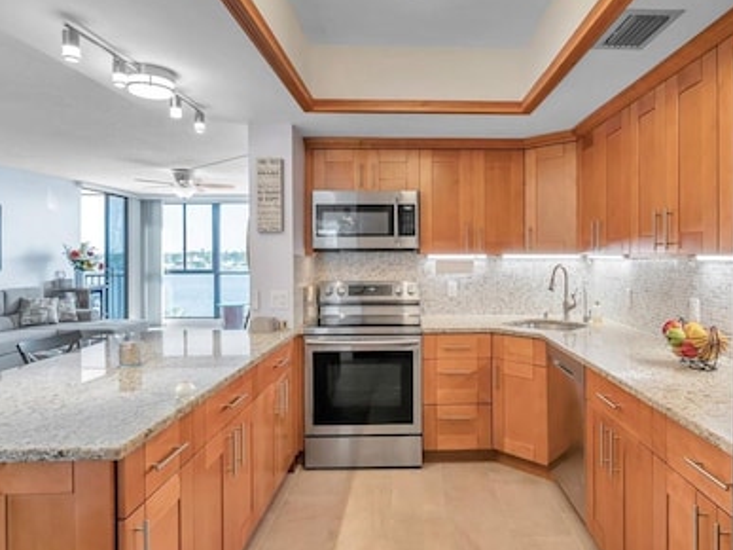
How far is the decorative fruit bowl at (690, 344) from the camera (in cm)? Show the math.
Edge pixels: (664, 337), (726, 337)
Physical size ≈ 26.0 cm
Size in the image = 726 - 664 = 62 px
Focal length ≈ 520 px
Depth = focal length × physical size / size in the image = 520 × 26.0 / 62 = 218.1 cm
